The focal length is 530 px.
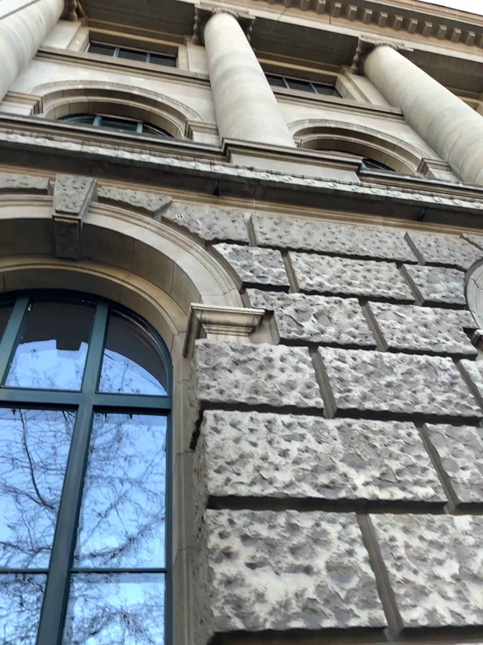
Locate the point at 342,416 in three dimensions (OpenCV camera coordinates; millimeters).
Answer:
(501, 489, 2635)

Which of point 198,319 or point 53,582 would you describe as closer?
point 53,582

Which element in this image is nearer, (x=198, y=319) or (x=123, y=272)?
(x=198, y=319)

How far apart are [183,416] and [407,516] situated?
48.1 inches

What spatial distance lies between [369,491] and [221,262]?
5.86ft

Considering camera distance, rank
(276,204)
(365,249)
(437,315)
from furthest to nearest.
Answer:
(276,204), (365,249), (437,315)

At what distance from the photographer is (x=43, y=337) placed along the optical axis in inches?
173

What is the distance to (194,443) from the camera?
2.44 metres

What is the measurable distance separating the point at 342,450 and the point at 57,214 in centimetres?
252

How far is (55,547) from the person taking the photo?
2.53 metres

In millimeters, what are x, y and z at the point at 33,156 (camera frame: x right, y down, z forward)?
(-1589, -1224, 4094)

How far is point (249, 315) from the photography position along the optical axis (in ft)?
10.3

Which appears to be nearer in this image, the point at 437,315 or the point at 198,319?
the point at 198,319

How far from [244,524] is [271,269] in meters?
1.88

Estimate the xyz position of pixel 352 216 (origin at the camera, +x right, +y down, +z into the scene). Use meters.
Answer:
(0.92, -0.82, 4.41)

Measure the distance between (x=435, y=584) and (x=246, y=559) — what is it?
29.2 inches

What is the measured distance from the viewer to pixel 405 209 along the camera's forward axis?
4637 millimetres

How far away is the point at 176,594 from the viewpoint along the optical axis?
2.26 m

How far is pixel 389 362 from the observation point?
3.03m

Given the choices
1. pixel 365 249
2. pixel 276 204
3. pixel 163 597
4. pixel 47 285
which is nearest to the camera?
pixel 163 597

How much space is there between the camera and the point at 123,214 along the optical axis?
3.84 m

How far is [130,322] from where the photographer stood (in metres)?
4.24

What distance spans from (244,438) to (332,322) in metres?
1.11
